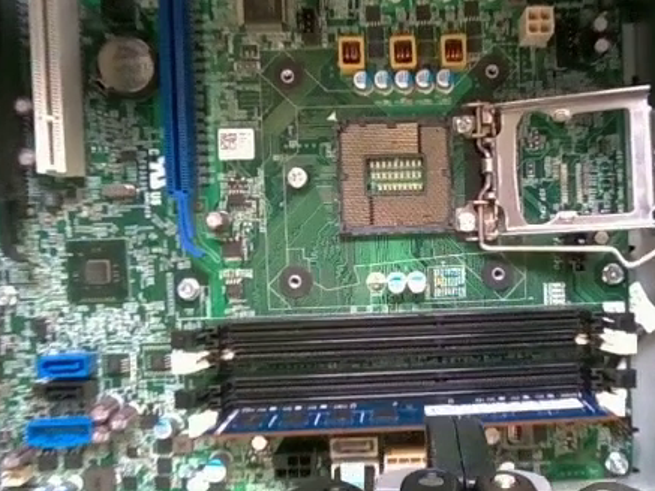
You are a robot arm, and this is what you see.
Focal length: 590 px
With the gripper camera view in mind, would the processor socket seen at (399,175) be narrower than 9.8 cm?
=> yes
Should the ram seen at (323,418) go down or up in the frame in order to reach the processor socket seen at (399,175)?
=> up
